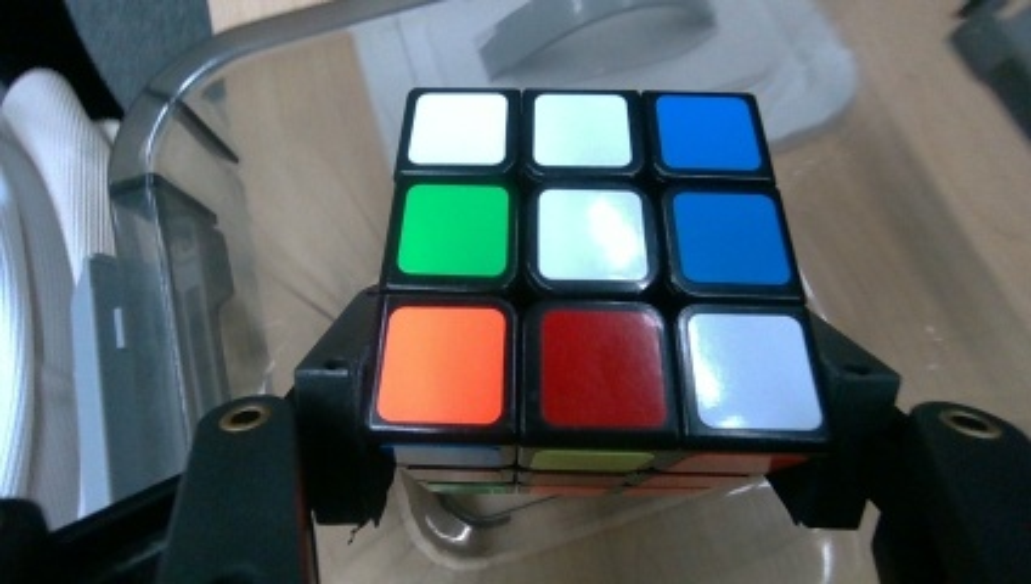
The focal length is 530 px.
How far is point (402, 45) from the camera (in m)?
0.278
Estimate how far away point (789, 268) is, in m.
0.076
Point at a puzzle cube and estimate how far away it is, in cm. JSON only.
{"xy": [584, 266], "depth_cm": 7.6}
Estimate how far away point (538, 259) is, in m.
0.077
